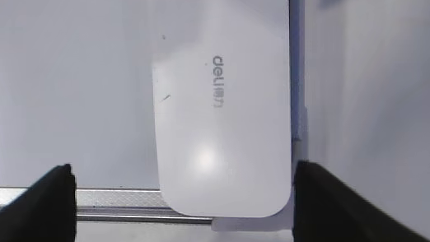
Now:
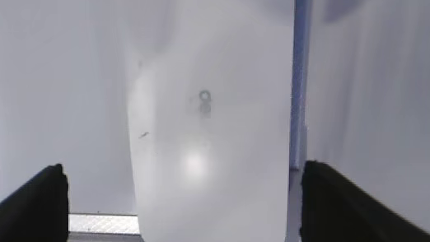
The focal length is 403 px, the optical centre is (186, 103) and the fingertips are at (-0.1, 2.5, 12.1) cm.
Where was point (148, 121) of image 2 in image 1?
[169, 87]
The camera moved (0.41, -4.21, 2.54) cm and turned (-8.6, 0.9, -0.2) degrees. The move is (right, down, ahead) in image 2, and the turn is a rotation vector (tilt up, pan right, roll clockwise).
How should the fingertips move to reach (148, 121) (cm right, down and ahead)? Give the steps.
Same point in image 1: (169, 87)
Lens distortion: small
Corrected for the turn = (169, 87) rotated by (8.6, -0.9, 0.2) degrees = (162, 25)
Parallax in y = 25 - 121 = -96 px
Pixels from centre = 25 - 103 = -78 px
Depth = (focal length · move down - pixels from centre · move ahead) / parallax = (403 · (-4.21) - (-78) · 2.54) / (-96) = (-1696.63 - (-198.12)) / (-96) = -1498.51 / (-96) = 15.6 cm
Right of the camera = (x - centre x) · depth / focal length = (148 - 186) · 15.6 / 403 = -1.5 cm
Down from the camera = (y - centre y) · depth / focal length = (121 - 103) · 15.6 / 403 = 0.7 cm
From the fingertips = (right, down, depth) - fingertips = (-1.5, 0.7, 15.6) - (-0.1, 2.5, 12.1) = (-1.4, -1.8, 3.5) cm
Would the fingertips close on that exact spot? no
